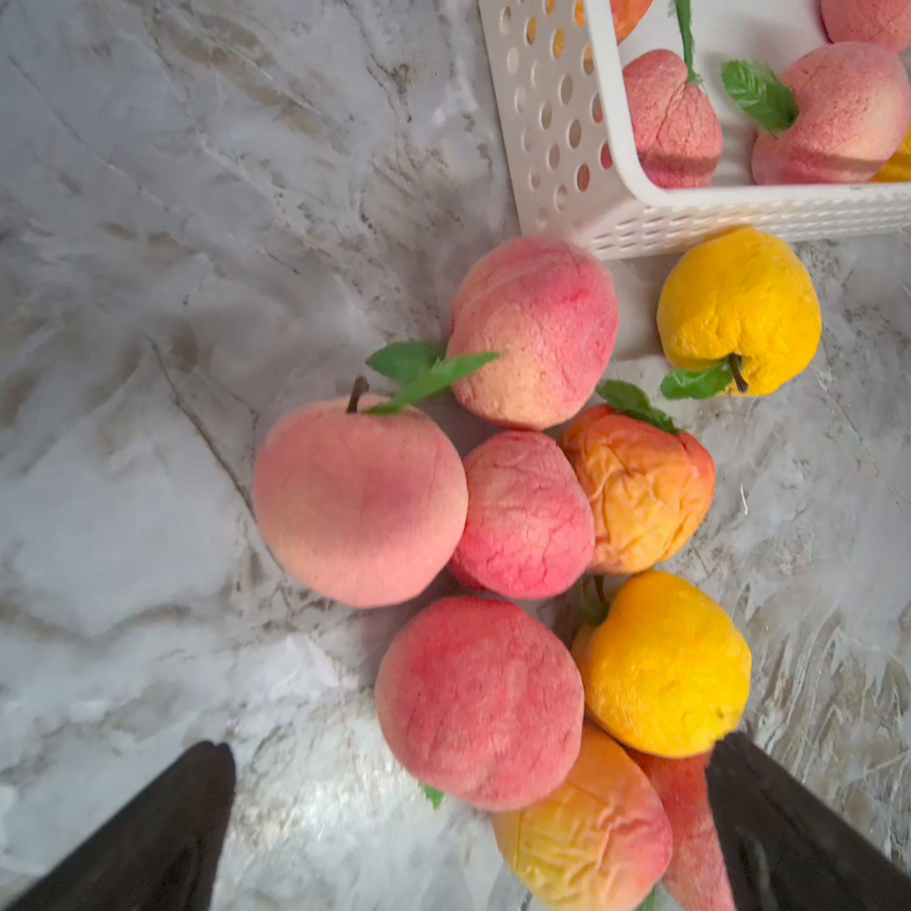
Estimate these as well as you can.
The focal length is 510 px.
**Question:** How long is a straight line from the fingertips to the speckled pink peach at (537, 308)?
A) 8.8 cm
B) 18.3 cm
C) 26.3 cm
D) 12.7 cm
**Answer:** D

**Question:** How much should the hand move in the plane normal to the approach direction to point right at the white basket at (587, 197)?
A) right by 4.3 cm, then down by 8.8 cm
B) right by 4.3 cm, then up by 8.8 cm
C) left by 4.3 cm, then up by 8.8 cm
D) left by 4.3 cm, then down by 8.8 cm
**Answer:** B

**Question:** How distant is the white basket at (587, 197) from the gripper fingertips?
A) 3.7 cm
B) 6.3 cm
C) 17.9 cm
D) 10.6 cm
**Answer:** C

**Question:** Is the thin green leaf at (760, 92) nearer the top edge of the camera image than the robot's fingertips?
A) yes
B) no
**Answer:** A

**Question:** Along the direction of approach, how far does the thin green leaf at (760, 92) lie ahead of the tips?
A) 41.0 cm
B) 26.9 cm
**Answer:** B

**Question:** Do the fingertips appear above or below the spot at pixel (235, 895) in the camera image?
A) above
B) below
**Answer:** A

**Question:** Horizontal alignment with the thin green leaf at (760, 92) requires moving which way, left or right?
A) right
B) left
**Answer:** A

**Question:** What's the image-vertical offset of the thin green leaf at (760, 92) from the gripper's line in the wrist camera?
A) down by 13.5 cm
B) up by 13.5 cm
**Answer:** B

